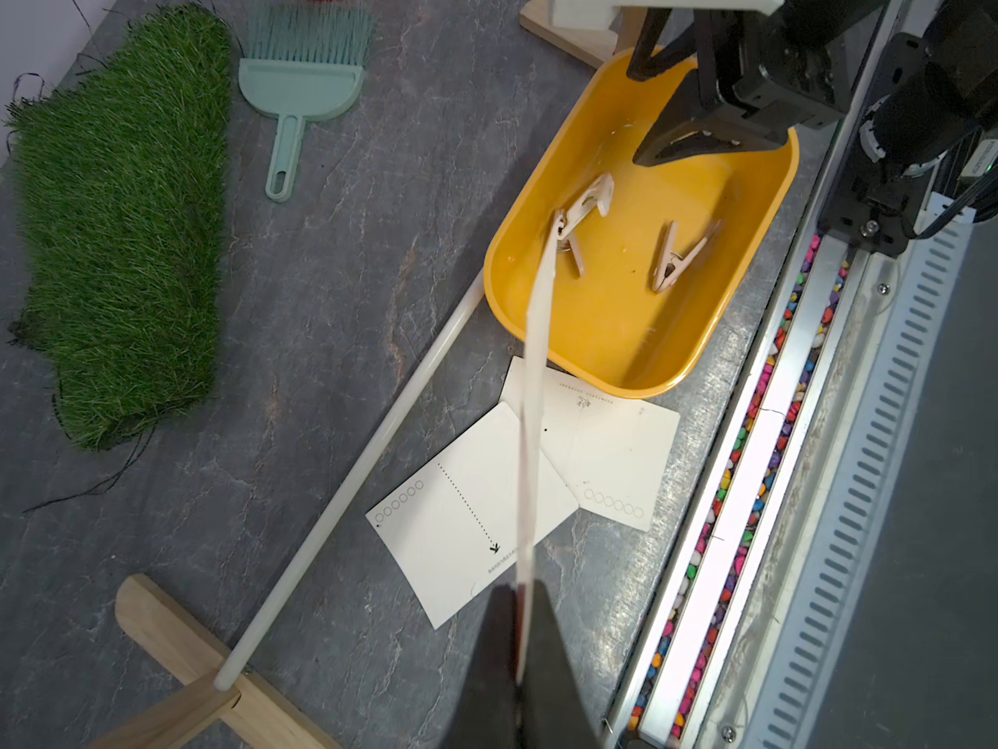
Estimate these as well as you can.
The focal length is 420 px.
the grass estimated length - 32.8 cm
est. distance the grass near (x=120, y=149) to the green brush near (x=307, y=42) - 18.8 cm
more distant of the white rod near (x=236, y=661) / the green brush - the green brush
